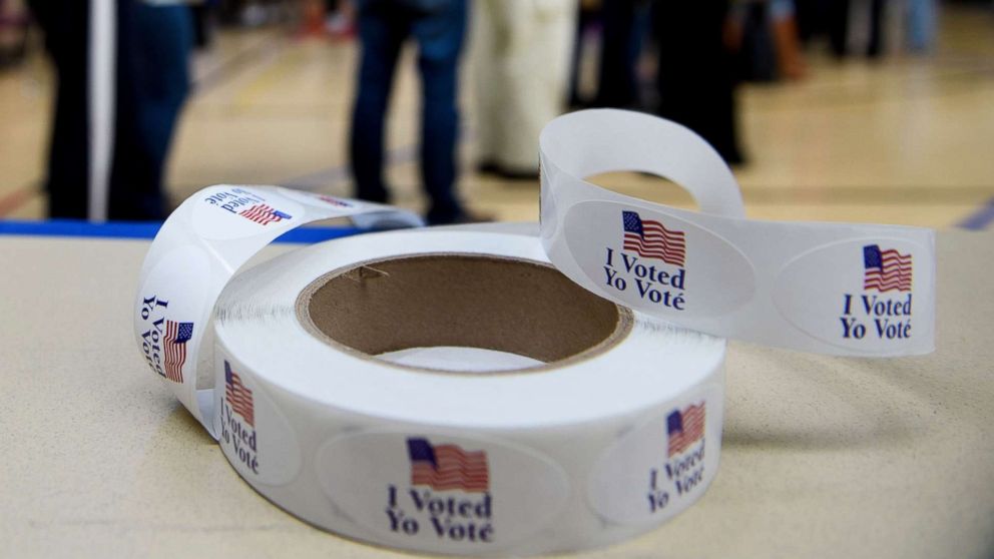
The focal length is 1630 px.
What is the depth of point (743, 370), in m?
0.395
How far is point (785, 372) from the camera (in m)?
0.393
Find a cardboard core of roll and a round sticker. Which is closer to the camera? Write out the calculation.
Cardboard core of roll: pixel (462, 309), depth: about 40.7 cm
Round sticker: pixel (440, 490), depth: about 30.2 cm
Comparison: 30.2 < 40.7
Closer: round sticker
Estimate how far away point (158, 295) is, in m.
0.353
